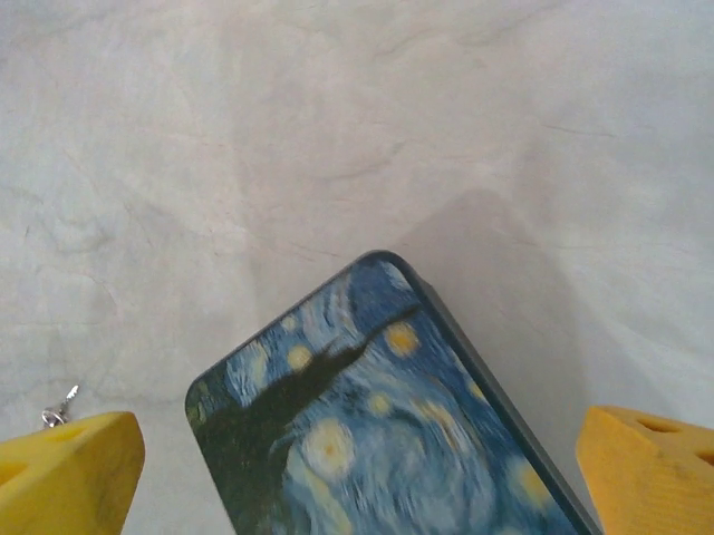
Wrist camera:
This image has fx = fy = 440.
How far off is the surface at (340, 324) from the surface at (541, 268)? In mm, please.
About 119 millimetres, straight-line.

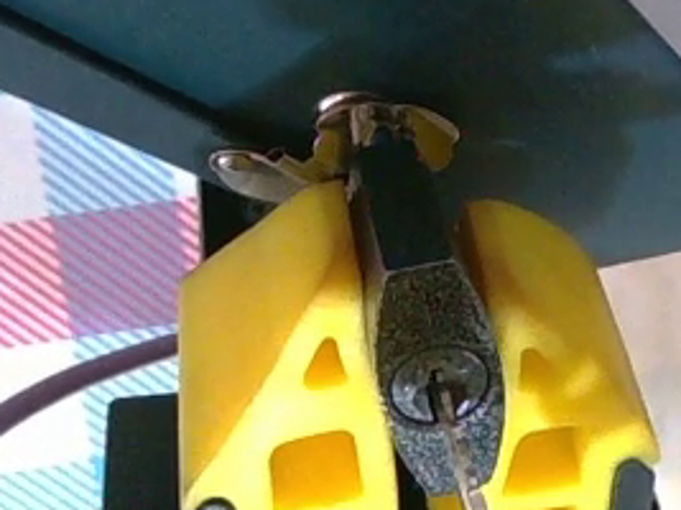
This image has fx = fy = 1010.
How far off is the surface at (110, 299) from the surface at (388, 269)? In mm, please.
About 657 millimetres, straight-line.

